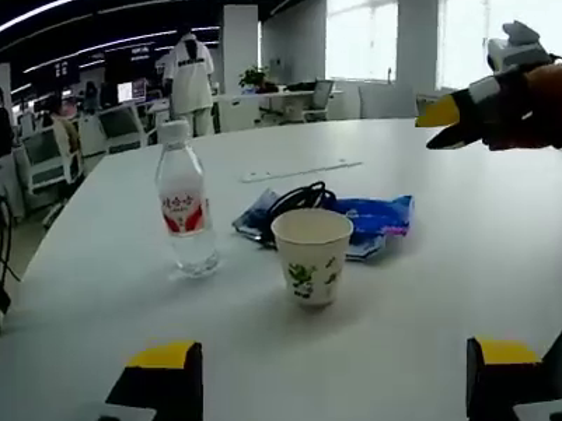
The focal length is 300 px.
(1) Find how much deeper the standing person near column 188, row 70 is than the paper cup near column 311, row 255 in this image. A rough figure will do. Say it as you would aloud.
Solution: two thousand one hundred ninety-four millimetres
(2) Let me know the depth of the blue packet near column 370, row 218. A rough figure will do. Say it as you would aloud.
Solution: three hundred eighty millimetres
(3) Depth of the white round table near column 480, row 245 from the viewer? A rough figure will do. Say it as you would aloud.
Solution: three hundred forty-seven millimetres
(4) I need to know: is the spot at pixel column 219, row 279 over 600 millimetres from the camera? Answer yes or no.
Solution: no
